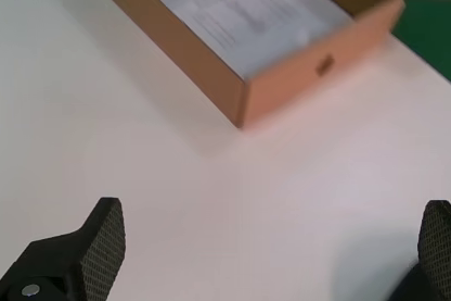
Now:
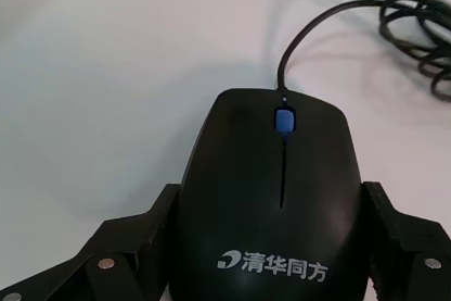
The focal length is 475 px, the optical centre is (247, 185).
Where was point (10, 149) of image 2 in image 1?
[309, 244]
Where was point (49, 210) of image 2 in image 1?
[326, 289]
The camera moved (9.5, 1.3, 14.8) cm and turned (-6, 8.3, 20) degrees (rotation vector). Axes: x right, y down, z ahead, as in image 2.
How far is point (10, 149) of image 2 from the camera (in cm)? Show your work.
Match in image 1: (309, 244)
Lens distortion: small
Without the rotation = (309, 244) rotated by (6, -8.3, -20) degrees = (249, 182)
Shift in x = 249 - 10 = 239 px
Pixels from centre = 249 - 247 = 2 px
Depth = (focal length × move right - pixels from centre × move ahead) / shift = (475 × 9.5 - 2 × 14.8) / 239 = (4512.5 - 29.6) / 239 = 4482.9 / 239 = 18.8 cm
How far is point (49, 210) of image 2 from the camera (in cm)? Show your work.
Match in image 1: (326, 289)
Lens distortion: small
Without the rotation = (326, 289) rotated by (6, -8.3, -20) degrees = (278, 217)
Shift in x = 278 - 49 = 229 px
Pixels from centre = 278 - 247 = 31 px
Depth = (focal length × move right - pixels from centre × move ahead) / shift = (475 × 9.5 - 31 × 14.8) / 229 = (4512.5 - 458.8) / 229 = 4053.7 / 229 = 17.7 cm
